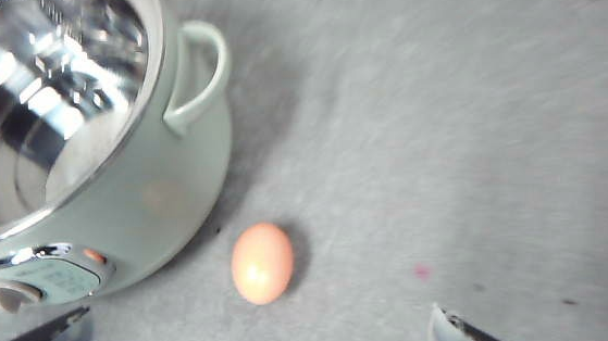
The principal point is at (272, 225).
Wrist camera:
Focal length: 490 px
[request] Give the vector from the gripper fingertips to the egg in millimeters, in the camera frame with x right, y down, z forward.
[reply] [-7, 0, 198]
